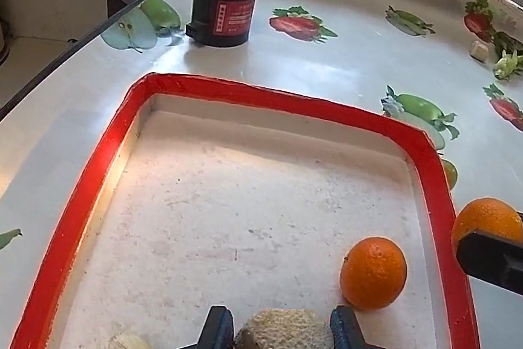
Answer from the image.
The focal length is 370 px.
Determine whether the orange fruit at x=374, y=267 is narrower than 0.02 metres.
No.
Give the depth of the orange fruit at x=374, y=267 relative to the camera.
16.8 centimetres.
